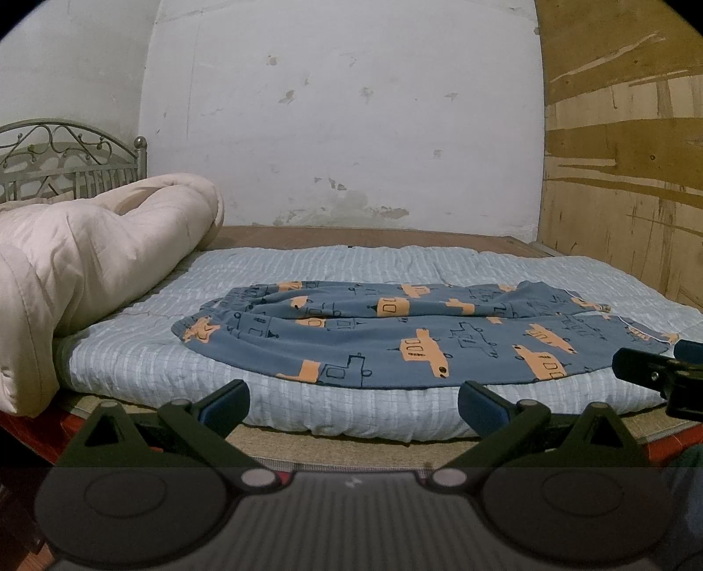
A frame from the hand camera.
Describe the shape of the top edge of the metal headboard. The top edge of the headboard is a curved arch.
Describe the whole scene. A blue cloth item printed with orange and dark outlined designs lies spread out on a pale blue bed covering, with a bunched cream comforter and a metal headboard to the left. Behind the bed is a worn white wall, with a brown and tan panel on the right. Black gripper parts fill the bottom of the view.
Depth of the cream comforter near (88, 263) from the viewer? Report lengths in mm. 358 mm
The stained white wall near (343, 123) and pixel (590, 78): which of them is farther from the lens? the stained white wall near (343, 123)
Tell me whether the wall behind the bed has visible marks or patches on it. Yes, the wall behind the bed has several discolored, peeling-looking patches.
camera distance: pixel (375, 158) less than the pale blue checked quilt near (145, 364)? no
